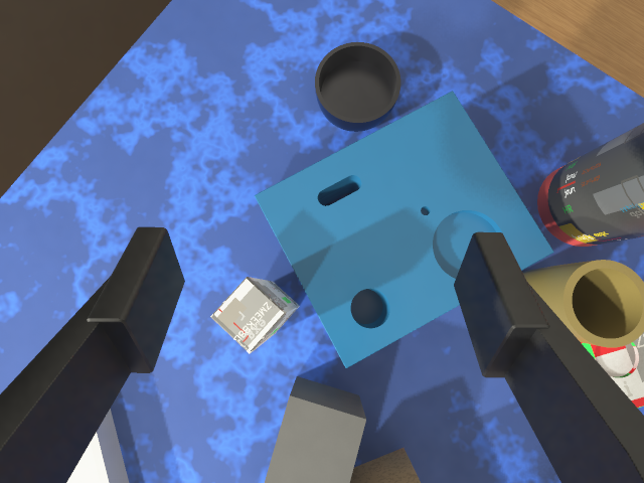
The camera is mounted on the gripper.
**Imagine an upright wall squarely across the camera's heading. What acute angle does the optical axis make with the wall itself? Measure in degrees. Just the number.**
7

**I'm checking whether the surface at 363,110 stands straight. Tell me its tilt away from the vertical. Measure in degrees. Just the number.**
90

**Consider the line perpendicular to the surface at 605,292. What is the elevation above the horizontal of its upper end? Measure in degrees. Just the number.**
1

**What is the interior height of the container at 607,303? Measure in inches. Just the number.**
3

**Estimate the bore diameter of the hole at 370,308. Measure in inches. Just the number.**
1

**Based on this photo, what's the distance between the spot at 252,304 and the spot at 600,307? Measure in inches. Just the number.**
9

